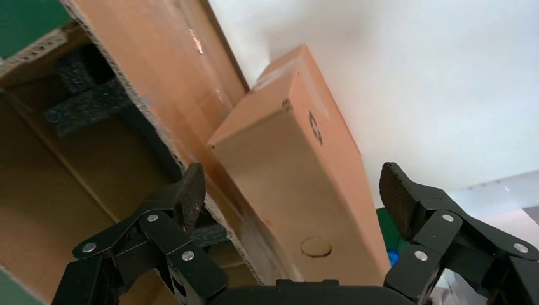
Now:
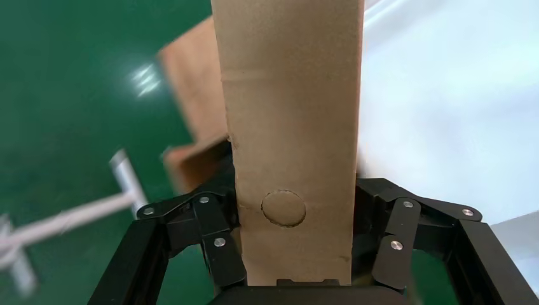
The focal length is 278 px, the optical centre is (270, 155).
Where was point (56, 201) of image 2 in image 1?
out of view
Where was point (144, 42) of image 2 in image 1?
out of view
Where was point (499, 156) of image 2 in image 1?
[433, 123]
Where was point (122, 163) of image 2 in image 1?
out of view
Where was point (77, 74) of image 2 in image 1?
out of view
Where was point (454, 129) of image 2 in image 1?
[379, 85]
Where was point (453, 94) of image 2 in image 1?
[383, 30]
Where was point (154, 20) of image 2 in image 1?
out of view
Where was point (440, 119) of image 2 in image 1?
[360, 69]
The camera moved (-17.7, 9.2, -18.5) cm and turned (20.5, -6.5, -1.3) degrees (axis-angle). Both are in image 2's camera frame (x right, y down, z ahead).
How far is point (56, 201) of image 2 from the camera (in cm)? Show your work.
Same point in image 1: out of view, so can't triangulate
Depth by eye ≈ 82.0 cm
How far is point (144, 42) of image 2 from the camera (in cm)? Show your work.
Same point in image 1: out of view, so can't triangulate
Depth by eye ≈ 65.3 cm
